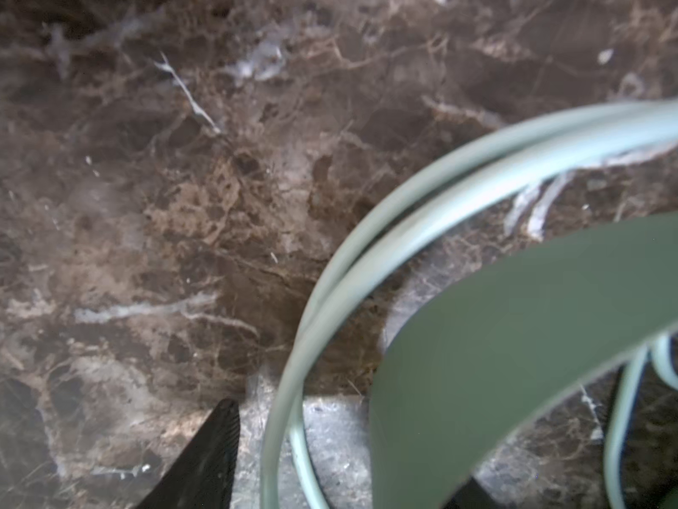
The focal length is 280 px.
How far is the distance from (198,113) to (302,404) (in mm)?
94

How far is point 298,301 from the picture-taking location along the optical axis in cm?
9.7

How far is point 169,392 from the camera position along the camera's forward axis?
0.318 ft

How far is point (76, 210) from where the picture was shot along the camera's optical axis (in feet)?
0.273

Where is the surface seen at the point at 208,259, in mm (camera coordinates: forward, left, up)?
(91, 43, -2)

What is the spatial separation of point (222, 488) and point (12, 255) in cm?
9.5

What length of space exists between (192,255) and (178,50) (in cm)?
5.7

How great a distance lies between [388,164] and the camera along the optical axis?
93 mm

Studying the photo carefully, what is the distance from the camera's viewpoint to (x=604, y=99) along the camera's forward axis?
9.7 centimetres

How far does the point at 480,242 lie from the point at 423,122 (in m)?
0.042

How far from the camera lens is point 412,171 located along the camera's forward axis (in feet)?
0.308

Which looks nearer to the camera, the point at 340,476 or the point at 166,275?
the point at 166,275

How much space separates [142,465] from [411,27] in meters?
0.167

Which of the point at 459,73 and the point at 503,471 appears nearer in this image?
the point at 459,73

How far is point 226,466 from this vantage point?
80 millimetres

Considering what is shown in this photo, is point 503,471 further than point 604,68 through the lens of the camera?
Yes

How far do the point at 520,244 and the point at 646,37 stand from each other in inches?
2.66

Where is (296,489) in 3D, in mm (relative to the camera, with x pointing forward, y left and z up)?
(110, 17, -85)

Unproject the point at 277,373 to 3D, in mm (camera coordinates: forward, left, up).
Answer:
(100, 22, -40)

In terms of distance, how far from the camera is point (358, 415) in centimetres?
10.7

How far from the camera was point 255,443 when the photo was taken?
0.104 meters
